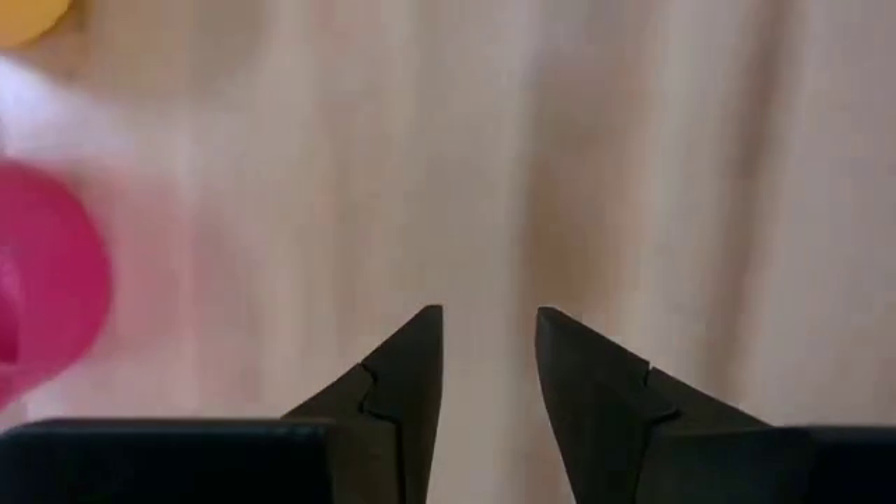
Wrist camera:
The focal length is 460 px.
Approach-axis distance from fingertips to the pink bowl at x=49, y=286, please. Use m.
0.067 metres
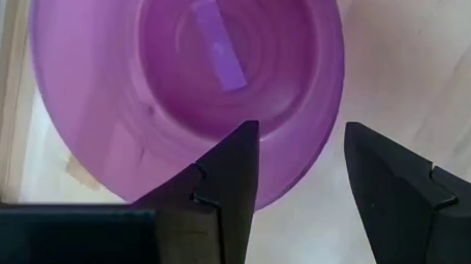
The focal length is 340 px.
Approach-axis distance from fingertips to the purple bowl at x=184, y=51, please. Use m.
0.056 metres
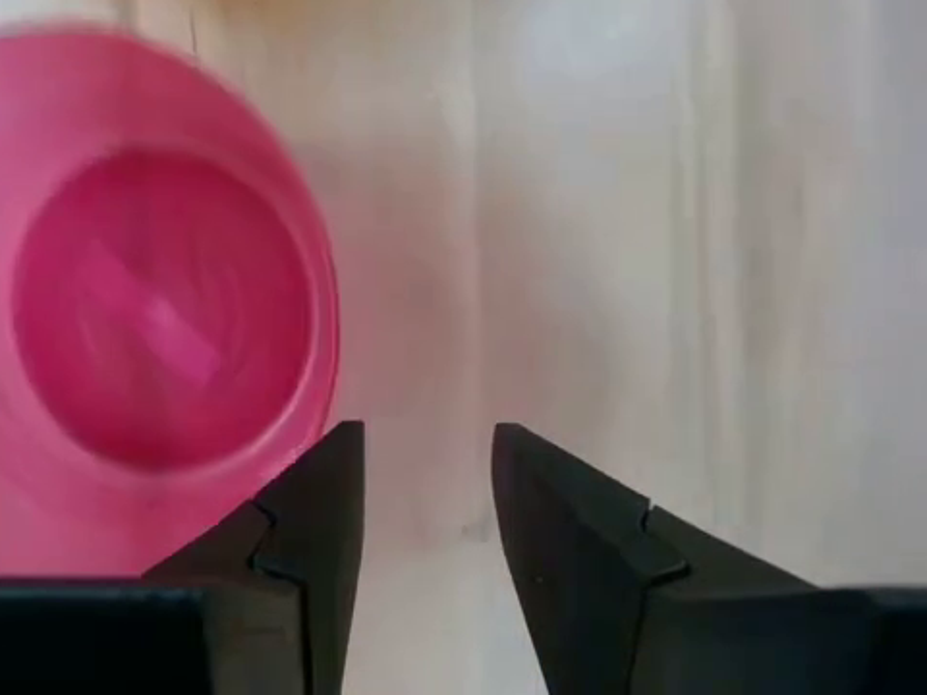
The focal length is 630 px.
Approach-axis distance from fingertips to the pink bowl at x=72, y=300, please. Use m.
0.073 metres
